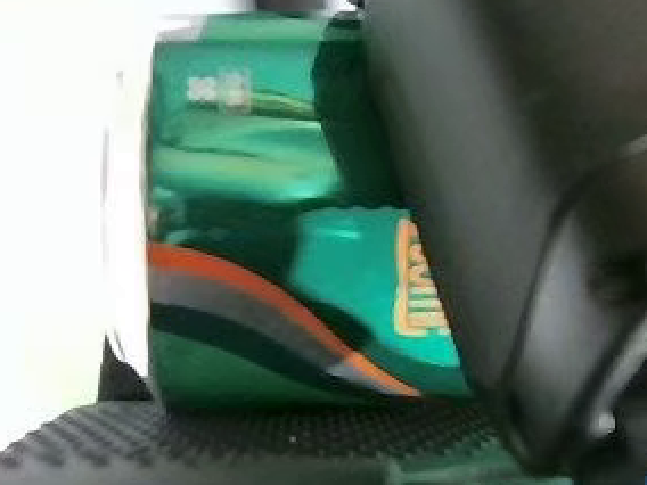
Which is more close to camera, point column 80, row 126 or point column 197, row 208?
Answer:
point column 197, row 208
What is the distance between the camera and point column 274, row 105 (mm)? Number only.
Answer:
78
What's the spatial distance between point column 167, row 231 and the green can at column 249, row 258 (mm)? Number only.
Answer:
10
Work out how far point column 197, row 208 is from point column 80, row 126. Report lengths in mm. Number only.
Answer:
294
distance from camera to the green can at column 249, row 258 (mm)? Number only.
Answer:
77
